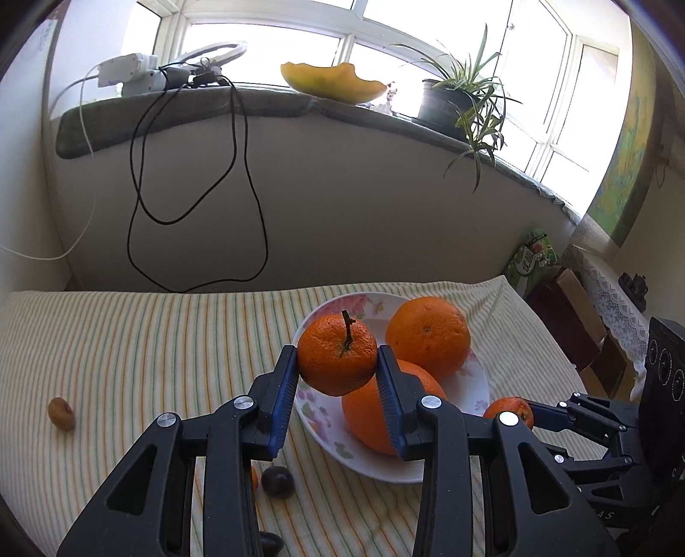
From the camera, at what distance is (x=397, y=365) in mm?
99

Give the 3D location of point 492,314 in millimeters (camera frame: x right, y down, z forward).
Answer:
(222, 42, 330)

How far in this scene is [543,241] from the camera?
2.041 ft

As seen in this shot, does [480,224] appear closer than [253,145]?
No

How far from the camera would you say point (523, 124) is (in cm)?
116.6

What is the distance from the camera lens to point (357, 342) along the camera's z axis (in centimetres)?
10.7

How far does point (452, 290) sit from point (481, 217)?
1.107 feet

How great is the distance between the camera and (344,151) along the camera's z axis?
37.3cm

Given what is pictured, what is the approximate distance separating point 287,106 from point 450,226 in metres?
0.427

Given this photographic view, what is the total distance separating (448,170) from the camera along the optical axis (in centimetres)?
44.8

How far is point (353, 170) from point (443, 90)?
25.0 cm

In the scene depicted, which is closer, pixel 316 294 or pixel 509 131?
pixel 316 294

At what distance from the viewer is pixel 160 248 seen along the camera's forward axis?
371 mm

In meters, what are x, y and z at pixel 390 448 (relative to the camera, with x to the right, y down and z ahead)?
(0.033, 0.101, 0.139)

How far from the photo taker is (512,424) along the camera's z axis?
61 millimetres

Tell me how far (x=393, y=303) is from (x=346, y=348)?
16.3 cm

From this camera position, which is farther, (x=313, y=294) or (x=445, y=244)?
(x=445, y=244)

